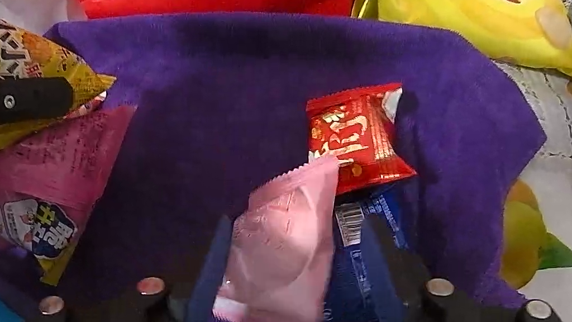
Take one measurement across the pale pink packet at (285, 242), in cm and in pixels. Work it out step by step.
Physical size ≈ 3.3 cm
Edge pixels: (232, 235), (333, 249)
Size in the image = √((333 − 232)² + (249 − 235)²) = 102 px
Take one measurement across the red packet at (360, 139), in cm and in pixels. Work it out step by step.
Physical size ≈ 4.1 cm
Edge pixels: (308, 148), (393, 134)
Size in the image = √((393 − 308)² + (148 − 134)²) = 86 px
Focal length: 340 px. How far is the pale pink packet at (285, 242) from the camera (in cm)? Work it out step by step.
Depth = focal length × physical size / size in the image = 340 × 3.3 / 102 = 11.0 cm
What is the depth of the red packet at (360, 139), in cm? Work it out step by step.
Depth = focal length × physical size / size in the image = 340 × 4.1 / 86 = 16.2 cm
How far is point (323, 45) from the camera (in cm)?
20.5
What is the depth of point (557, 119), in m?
0.180
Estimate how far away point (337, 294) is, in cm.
12.0
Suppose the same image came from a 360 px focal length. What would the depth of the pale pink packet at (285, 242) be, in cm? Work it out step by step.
Depth = focal length × physical size / size in the image = 360 × 3.3 / 102 = 11.6 cm
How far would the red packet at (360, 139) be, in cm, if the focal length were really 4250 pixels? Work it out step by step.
Depth = focal length × physical size / size in the image = 4250 × 4.1 / 86 = 202.6 cm
